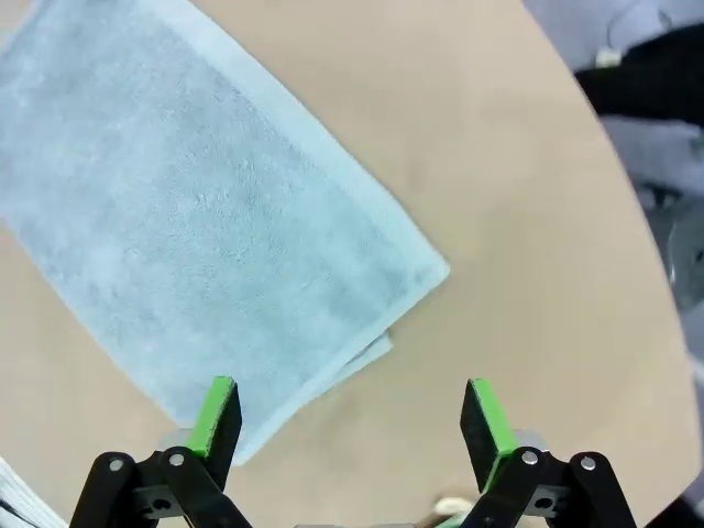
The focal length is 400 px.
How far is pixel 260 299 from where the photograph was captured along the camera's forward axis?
231 millimetres

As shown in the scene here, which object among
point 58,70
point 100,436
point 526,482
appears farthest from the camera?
point 100,436

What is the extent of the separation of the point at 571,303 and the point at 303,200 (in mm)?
189

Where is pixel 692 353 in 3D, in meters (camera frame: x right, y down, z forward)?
(1.538, 0.368, 1.296)

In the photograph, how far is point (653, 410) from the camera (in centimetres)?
27.4

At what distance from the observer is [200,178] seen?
0.700ft

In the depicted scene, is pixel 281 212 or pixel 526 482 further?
pixel 281 212

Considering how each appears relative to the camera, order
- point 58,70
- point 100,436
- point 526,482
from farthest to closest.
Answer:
point 100,436 → point 58,70 → point 526,482

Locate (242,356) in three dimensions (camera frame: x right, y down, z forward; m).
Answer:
(-0.070, 0.053, 0.239)

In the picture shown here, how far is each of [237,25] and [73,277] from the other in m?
0.194

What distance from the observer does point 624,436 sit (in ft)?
0.908

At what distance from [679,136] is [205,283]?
169.4cm

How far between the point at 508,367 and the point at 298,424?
147mm

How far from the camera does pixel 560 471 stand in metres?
0.082

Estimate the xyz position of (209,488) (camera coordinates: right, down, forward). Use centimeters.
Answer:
(-3.4, 5.1, 8.0)

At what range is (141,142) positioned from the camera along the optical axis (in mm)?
206

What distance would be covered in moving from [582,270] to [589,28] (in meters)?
1.303

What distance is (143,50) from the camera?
19.3 cm

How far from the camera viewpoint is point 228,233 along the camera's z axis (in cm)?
22.2

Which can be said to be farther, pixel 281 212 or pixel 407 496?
pixel 407 496

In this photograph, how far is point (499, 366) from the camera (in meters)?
0.250

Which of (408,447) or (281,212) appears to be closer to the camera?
(281,212)

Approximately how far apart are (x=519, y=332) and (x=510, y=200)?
87 millimetres
